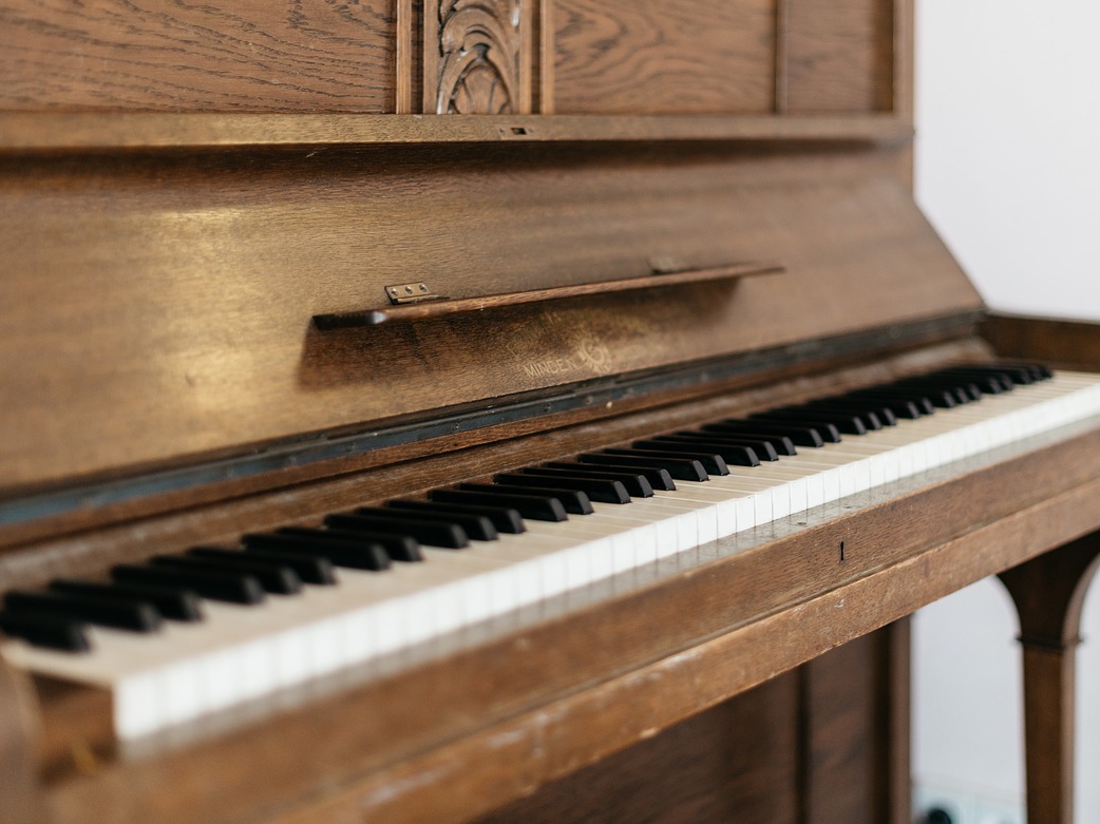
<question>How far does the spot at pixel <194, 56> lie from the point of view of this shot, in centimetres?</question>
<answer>approximately 158.2 centimetres</answer>
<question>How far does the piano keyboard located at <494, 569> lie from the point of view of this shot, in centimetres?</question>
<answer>approximately 139.3 centimetres</answer>
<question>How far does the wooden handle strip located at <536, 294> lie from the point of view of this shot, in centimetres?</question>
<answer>approximately 174.6 centimetres</answer>
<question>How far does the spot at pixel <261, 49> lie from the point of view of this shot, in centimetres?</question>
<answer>approximately 163.7 centimetres</answer>
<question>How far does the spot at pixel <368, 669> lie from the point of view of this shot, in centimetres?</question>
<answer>approximately 128.4 centimetres</answer>
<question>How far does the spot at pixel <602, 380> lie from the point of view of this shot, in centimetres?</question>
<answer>approximately 183.3 centimetres</answer>
